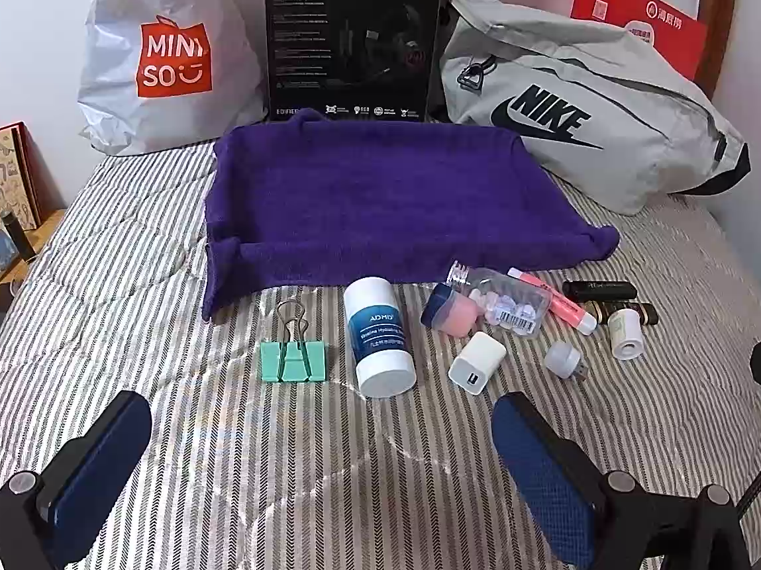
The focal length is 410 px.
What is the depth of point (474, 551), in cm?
17.8
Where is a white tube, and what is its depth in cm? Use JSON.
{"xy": [379, 339], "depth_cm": 24.5}
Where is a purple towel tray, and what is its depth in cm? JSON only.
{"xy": [383, 196], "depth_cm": 39.4}
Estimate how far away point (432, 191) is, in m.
0.402
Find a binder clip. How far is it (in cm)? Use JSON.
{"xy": [293, 348], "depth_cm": 26.1}
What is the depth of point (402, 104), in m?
0.503
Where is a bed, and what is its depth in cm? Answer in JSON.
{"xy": [262, 513], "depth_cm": 20.0}
